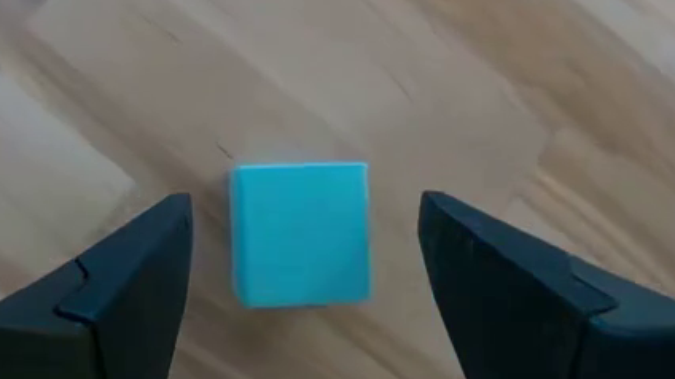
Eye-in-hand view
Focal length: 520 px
Required end-effector translation to the teal cube seen at (x=298, y=233)? (Unit: mm) Answer: 3 left, then 7 down, then 4 forward
